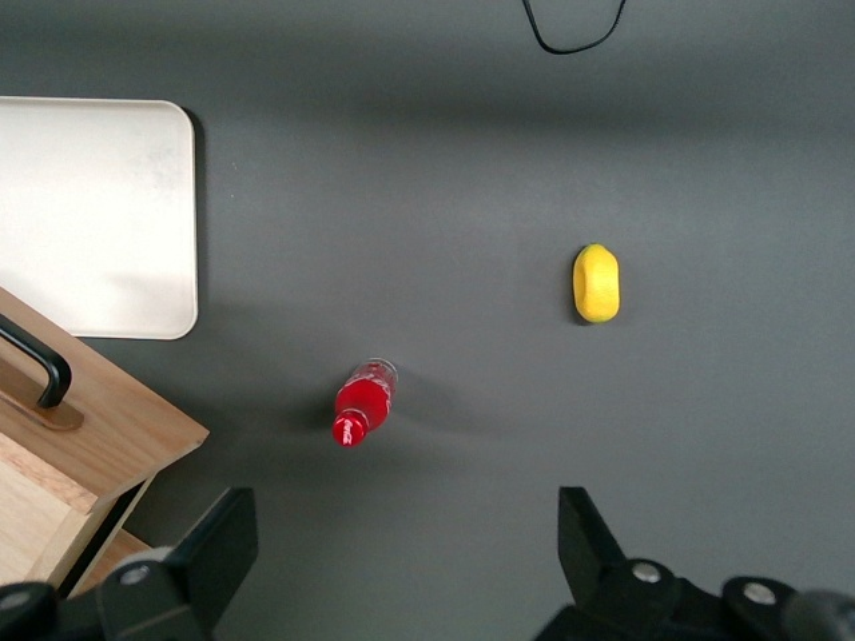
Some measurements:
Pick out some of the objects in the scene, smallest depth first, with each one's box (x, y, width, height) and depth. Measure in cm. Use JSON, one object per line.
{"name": "wooden box", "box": [0, 288, 207, 304], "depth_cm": 31.1}
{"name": "red bottle", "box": [333, 359, 65, 88], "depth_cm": 46.0}
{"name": "yellow object", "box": [573, 244, 47, 79], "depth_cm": 54.4}
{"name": "white tray", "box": [0, 97, 198, 242], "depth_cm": 58.7}

